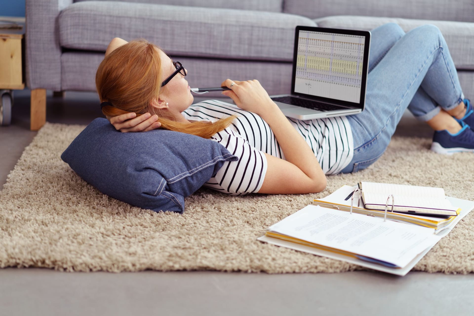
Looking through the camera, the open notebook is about 1.72 meters away.
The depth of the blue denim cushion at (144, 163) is 1.62 meters.
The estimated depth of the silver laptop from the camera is 2.13 meters.
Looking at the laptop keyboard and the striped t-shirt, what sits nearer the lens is the striped t-shirt.
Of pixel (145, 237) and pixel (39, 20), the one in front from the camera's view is pixel (145, 237).
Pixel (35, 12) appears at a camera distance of 2.52 meters.
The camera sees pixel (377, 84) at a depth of 2.12 meters.
